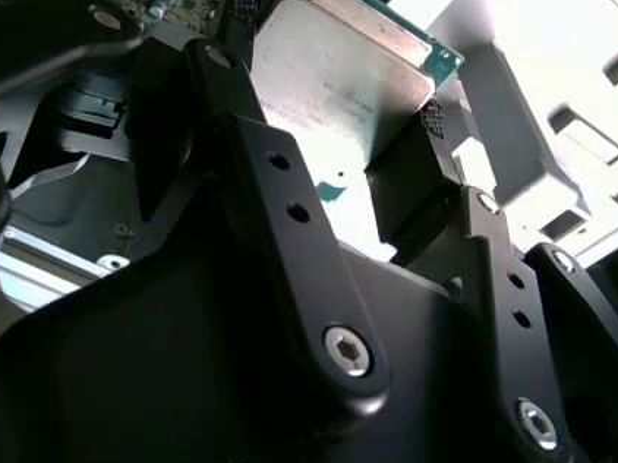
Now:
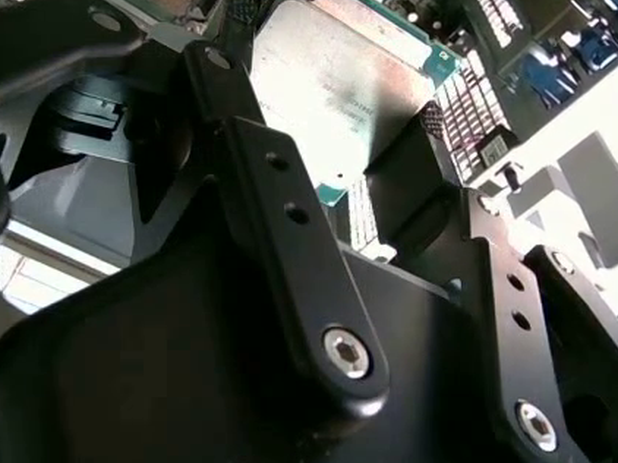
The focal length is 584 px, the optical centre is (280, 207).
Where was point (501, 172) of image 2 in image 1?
hidden
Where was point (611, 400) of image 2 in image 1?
on the gripper
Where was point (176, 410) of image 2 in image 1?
on the gripper
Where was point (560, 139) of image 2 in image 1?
hidden
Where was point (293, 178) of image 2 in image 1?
on the gripper
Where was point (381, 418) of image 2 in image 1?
on the gripper
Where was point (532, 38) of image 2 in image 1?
out of view
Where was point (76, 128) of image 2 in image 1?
on the gripper
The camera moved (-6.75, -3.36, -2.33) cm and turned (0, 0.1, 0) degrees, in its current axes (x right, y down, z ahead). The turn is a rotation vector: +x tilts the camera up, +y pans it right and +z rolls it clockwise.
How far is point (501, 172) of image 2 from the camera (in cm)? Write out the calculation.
In image 1: hidden, so can't triangulate
Depth ≈ 23.1 cm
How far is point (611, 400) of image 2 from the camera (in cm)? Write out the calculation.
In image 1: it moves with the camera, so can't triangulate
Depth ≈ 10.6 cm
